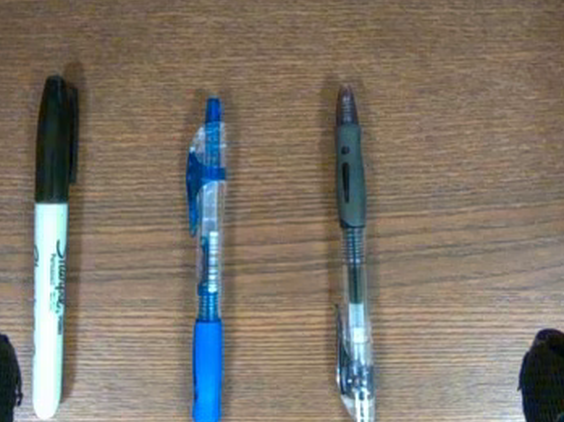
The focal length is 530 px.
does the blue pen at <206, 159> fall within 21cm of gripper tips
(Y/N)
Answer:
Y
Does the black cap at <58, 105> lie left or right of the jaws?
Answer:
left
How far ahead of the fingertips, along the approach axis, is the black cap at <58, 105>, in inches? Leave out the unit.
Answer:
5.0
